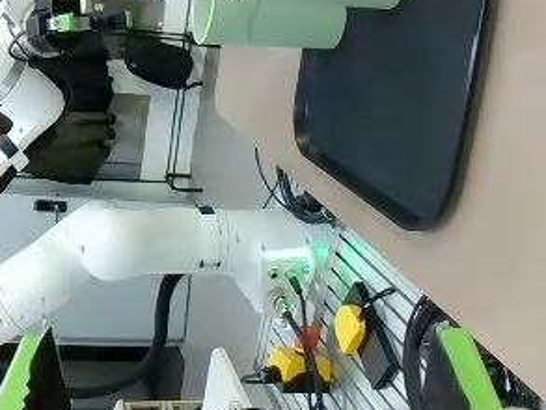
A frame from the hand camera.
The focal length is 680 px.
[request] I'd like to know which is nearer the camera: the spot at pixel (541,12) or the spot at pixel (54,159).
(A) the spot at pixel (54,159)
(B) the spot at pixel (541,12)
[reply] (B)
[request] Which object has the greater depth, the spot at pixel (457,274) or the spot at pixel (310,131)?
(A) the spot at pixel (310,131)
(B) the spot at pixel (457,274)
[reply] (A)
[request] Identify the one closer to the camera: the spot at pixel (455,142) or the spot at pixel (345,81).
(A) the spot at pixel (345,81)
(B) the spot at pixel (455,142)
[reply] (B)
